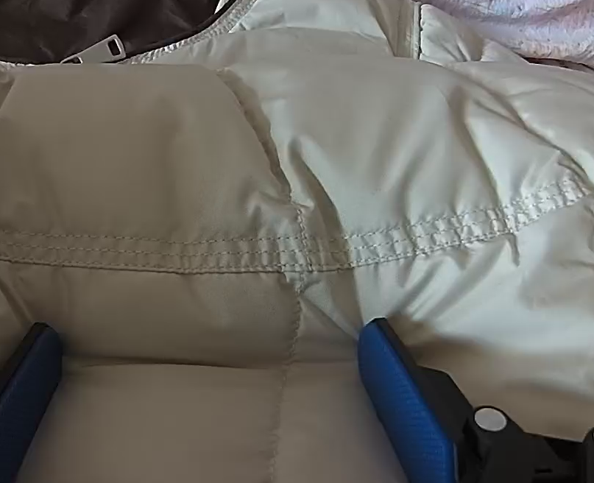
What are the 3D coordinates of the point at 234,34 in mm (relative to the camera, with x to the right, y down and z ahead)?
(-26, -94, 188)

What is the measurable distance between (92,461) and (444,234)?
104 mm

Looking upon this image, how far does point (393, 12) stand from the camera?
0.212 metres

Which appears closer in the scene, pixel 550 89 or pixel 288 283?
pixel 288 283

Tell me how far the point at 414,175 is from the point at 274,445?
0.263ft

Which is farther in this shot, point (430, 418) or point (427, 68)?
point (427, 68)

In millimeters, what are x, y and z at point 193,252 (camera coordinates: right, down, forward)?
(-25, 3, 110)

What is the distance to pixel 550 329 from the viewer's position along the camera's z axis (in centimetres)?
10.9

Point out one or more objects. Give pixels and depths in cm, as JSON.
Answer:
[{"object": "jacket", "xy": [212, 189], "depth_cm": 11.6}]

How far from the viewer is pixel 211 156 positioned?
11.9 cm

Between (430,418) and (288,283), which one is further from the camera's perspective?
(288,283)

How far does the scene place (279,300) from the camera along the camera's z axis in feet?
0.372

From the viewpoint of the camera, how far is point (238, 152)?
12.2 centimetres

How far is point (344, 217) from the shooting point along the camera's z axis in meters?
0.122

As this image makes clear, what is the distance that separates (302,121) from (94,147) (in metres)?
0.061

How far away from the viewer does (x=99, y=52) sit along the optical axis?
0.557ft

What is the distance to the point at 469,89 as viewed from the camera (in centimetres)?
14.4

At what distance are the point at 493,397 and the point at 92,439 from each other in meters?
0.100
